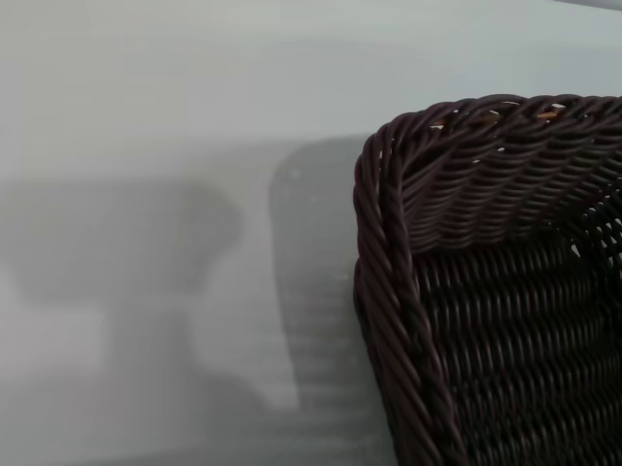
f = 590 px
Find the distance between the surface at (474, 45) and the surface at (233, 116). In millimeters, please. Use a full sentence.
As the crow flies, the surface at (474, 45) to the surface at (233, 116) is 174 mm.
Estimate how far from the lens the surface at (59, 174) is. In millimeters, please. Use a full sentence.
Seen from the camera, the surface at (59, 174) lies at a depth of 264 mm.
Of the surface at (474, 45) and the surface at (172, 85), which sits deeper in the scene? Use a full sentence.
Between the surface at (474, 45) and the surface at (172, 85), the more distant from the lens is the surface at (474, 45).
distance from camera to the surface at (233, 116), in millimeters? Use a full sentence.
The depth of the surface at (233, 116) is 303 mm.
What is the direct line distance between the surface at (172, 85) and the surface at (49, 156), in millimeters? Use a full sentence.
The segment joining the surface at (172, 85) and the surface at (49, 156) has a length of 70 mm.
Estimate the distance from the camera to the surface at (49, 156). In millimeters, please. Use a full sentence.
Along the camera's viewing axis, the surface at (49, 156) is 265 mm out.
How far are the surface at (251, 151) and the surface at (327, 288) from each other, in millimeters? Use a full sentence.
As the crow flies, the surface at (251, 151) to the surface at (327, 288) is 79 mm.
